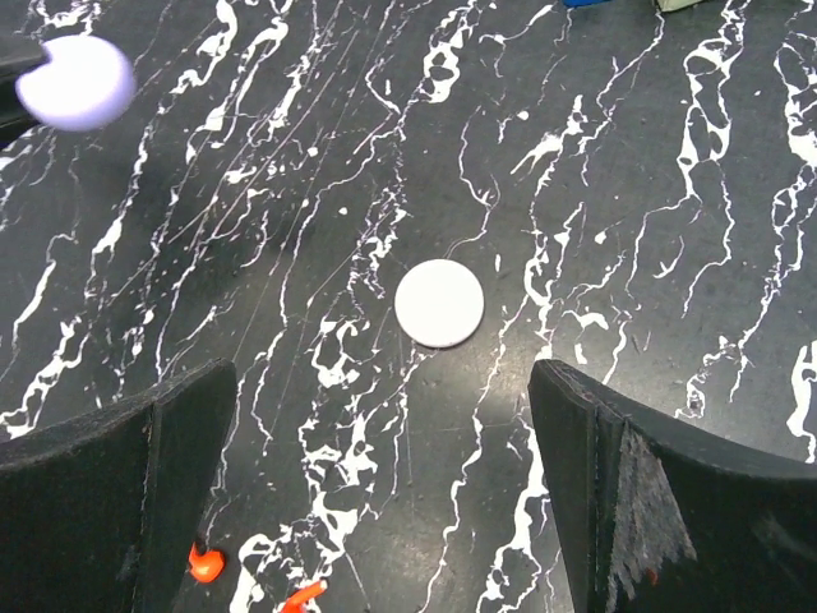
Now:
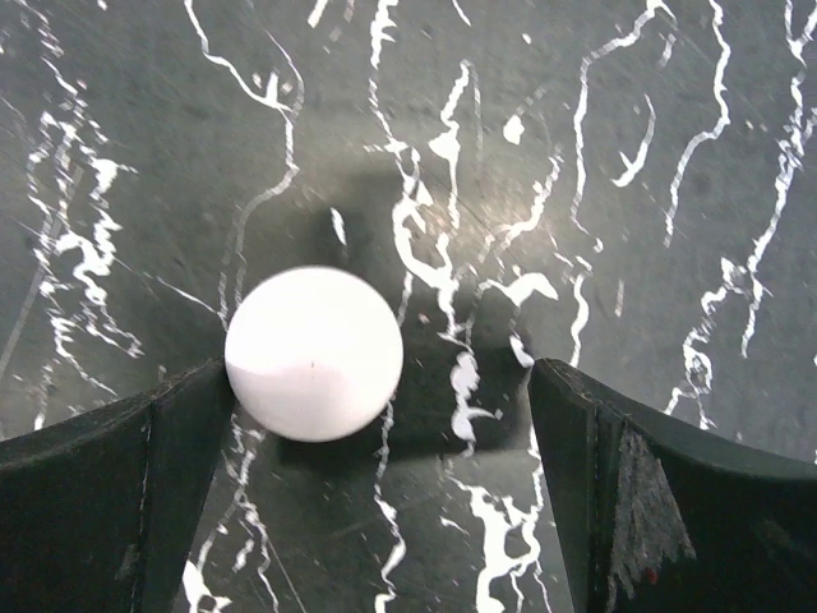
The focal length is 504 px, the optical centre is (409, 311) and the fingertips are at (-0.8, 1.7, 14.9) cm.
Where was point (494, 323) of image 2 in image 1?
[567, 333]
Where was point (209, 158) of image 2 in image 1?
[447, 218]
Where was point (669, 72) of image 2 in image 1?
[695, 227]
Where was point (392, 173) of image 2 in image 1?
[531, 244]
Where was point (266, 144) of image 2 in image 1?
[474, 218]
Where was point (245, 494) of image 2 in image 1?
[404, 388]
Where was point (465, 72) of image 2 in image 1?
[580, 206]
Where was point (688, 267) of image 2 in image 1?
[695, 334]
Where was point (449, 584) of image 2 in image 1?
[501, 490]
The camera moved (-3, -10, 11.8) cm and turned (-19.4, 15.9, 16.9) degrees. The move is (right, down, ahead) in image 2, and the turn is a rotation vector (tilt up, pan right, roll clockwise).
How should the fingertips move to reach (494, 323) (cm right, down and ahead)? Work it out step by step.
In image 1: (567, 333)
Lens distortion: small
With the camera's turn undone = (567, 333) rotated by (19.4, -15.9, -16.9) degrees = (401, 135)
Parallax in y = 135 − 323 = -188 px
Pixels from centre = 135 − 311 = -176 px
Depth = (focal length × move down − pixels from centre × move ahead) ÷ parallax = (504 × (-10) − (-176) × 11.8) ÷ (-188) = (-5040 − (-2076.8)) ÷ (-188) = -2963.2 ÷ (-188) = 15.8 cm
Right of the camera = (x − centre x) × depth ÷ focal length = (494 − 409) × 15.8 ÷ 504 = 2.7 cm
Down from the camera = (y − centre y) × depth ÷ focal length = (323 − 311) × 15.8 ÷ 504 = 0.4 cm
From the fingertips = (right, down, depth) − fingertips = (2.7, 0.4, 15.8) − (-0.8, 1.7, 14.9) = (3.5, -1.3, 0.9) cm
Is that point where the fingertips would close? maybe
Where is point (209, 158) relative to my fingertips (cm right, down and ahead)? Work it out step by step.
In image 1: (447, 218)
Lens distortion: small
With the camera's turn undone = (447, 218) rotated by (19.4, -15.9, -16.9) degrees = (240, 32)
Parallax in y = 32 − 158 = -126 px
Pixels from centre = 32 − 311 = -279 px
Depth = (focal length × move down − pixels from centre × move ahead) ÷ parallax = (504 × (-10) − (-279) × 11.8) ÷ (-126) = (-5040 − (-3292.2)) ÷ (-126) = -1747.8 ÷ (-126) = 13.9 cm
Right of the camera = (x − centre x) × depth ÷ focal length = (209 − 409) × 13.9 ÷ 504 = -5.5 cm
Down from the camera = (y − centre y) × depth ÷ focal length = (158 − 311) × 13.9 ÷ 504 = -4.2 cm
From the fingertips = (right, down, depth) − fingertips = (-5.5, -4.2, 13.9) − (-0.8, 1.7, 14.9) = (-4.7, -5.9, -1.0) cm
Is that point where the fingertips would close? no
